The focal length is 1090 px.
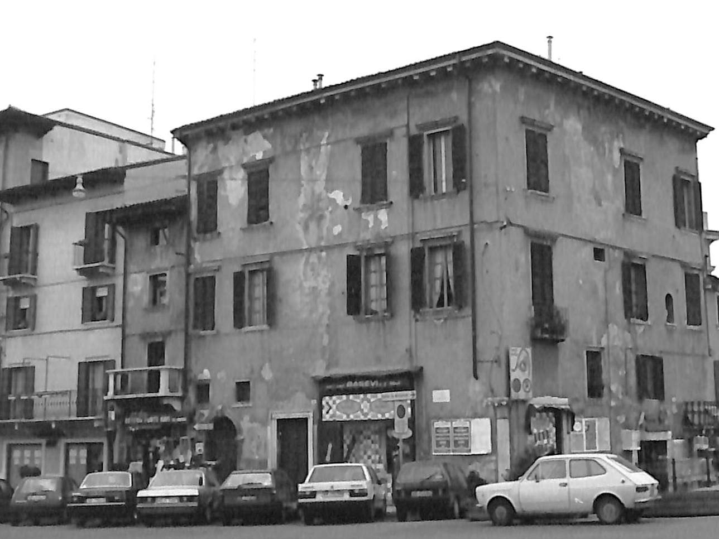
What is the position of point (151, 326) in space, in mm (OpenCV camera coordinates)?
(-6718, 1829, 35780)

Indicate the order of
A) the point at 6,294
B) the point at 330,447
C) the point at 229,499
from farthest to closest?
the point at 6,294 > the point at 330,447 > the point at 229,499

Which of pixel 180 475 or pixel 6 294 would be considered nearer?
pixel 180 475

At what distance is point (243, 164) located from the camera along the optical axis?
3406 cm

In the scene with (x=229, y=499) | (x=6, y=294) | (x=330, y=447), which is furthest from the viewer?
(x=6, y=294)

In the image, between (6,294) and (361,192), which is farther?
(6,294)

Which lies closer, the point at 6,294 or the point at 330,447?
the point at 330,447

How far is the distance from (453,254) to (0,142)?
15.6 m

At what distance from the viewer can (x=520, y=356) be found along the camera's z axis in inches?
1102

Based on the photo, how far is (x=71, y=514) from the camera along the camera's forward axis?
27347mm

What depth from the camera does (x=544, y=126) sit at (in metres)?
30.2

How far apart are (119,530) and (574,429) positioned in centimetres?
1218

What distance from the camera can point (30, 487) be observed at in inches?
1105

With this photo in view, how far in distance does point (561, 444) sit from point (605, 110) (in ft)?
33.7

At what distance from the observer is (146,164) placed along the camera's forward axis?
37.9 meters

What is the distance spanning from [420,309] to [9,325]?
51.0 ft

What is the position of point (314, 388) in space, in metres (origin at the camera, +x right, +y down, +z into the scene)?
(-1.29, 3.39, 31.22)

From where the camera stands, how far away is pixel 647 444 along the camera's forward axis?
32.3 meters

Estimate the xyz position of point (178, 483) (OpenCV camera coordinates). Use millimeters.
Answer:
(-4321, 5140, 26566)

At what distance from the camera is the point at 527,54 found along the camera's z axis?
29409 millimetres

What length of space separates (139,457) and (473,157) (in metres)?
14.6

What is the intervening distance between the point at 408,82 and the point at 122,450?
48.9ft

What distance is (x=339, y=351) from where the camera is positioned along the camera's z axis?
31.0 metres
